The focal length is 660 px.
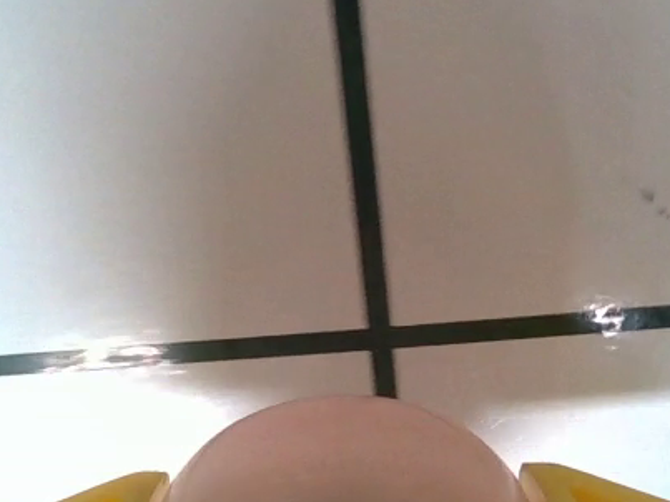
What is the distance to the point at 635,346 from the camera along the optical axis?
0.334 ft

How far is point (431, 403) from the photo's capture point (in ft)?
0.353

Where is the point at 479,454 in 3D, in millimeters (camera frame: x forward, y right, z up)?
(75, 17, -23)

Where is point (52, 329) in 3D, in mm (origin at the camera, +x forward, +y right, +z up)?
(106, -46, -13)

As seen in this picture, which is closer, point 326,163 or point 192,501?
point 192,501

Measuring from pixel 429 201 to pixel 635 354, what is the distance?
4.2 centimetres

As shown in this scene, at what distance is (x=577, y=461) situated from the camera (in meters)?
0.111

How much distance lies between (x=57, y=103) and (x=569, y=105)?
0.071 metres

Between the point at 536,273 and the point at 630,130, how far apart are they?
0.024m

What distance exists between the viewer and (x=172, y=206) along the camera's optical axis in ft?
0.318

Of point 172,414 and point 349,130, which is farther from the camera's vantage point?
point 172,414

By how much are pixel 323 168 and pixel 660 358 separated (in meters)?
0.061

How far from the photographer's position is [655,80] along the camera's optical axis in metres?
0.087

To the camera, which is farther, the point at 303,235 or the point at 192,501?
the point at 303,235

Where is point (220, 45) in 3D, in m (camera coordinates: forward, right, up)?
(0.088, -0.015, 0.027)

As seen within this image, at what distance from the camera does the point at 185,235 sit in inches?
3.88

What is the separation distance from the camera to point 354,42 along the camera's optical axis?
3.42 inches

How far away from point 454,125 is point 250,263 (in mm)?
36

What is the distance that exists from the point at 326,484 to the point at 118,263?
5.1 cm

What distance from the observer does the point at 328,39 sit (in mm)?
87

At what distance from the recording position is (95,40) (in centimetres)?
8.8
